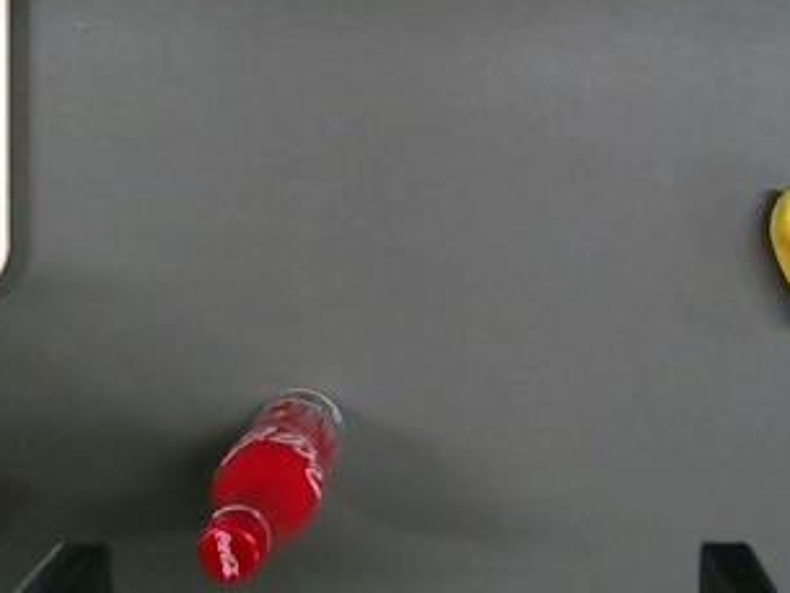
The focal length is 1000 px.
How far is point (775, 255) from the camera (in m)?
0.604
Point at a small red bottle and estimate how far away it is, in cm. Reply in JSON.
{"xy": [270, 480], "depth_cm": 47.7}
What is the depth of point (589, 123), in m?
0.600
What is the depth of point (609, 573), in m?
0.619
